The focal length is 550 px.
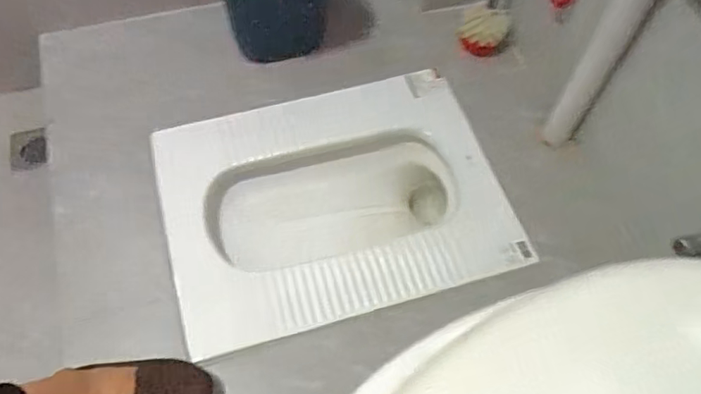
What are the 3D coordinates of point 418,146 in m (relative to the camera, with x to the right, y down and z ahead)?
(0.137, -0.100, 1.112)

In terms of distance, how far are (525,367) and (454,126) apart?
28.22 inches

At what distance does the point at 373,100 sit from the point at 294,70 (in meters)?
0.187

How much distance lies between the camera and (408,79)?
112.3 cm

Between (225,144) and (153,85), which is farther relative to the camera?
(153,85)

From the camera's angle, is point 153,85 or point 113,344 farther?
point 153,85

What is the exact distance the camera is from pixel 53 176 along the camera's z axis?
3.404 feet

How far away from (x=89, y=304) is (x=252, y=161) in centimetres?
38.9

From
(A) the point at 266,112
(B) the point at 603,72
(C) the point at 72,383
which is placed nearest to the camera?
(C) the point at 72,383

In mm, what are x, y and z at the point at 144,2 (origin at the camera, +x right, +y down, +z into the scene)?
(-440, -414, 1168)

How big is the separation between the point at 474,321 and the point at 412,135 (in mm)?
689

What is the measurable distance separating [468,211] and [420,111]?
0.761ft

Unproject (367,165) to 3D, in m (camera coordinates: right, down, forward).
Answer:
(0.033, -0.063, 1.097)

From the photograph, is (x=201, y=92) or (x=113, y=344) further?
(x=201, y=92)

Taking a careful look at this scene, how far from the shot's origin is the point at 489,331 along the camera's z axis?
42.7 cm

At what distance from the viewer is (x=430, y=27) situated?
47.33 inches

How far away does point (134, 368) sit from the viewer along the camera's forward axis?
75.5 centimetres

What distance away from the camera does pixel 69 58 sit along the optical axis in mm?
1122

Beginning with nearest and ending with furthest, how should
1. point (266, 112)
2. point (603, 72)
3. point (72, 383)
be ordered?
point (72, 383), point (603, 72), point (266, 112)

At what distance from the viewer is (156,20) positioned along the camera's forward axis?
3.861ft

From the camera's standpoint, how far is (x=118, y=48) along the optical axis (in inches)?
44.73

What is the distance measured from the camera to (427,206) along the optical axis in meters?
1.119

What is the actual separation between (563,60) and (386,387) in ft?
2.562
